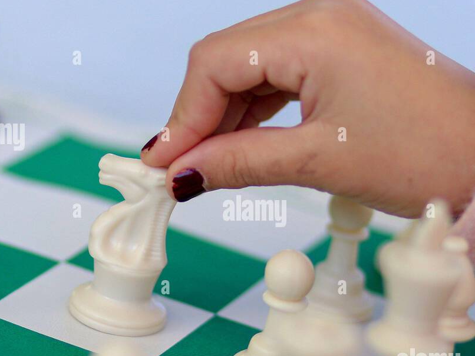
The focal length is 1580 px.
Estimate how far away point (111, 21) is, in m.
0.80
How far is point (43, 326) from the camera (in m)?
0.50
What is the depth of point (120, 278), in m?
0.50
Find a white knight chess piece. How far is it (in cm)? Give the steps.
Location: (127, 252)
Endpoints: (116, 335), (139, 160)
Size in the image = √((139 − 116)² + (335 − 160)²) = 177 px
Physical size ≈ 5.6 cm
Depth = focal length × physical size ÷ size in the image = 1580 × 5.6 ÷ 177 = 50.0 cm
